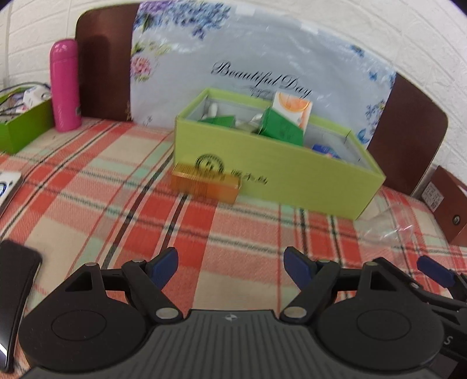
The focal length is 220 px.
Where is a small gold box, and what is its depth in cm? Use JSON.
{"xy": [193, 180], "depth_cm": 25.2}
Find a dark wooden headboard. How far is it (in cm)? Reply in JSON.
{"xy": [409, 134], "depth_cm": 32.9}
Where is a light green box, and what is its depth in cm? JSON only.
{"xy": [284, 173], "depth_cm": 25.4}
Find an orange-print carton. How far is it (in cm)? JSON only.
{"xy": [294, 108], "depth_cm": 32.6}
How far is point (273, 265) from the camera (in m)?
0.217
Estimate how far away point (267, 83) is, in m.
0.327
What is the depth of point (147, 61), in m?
0.310
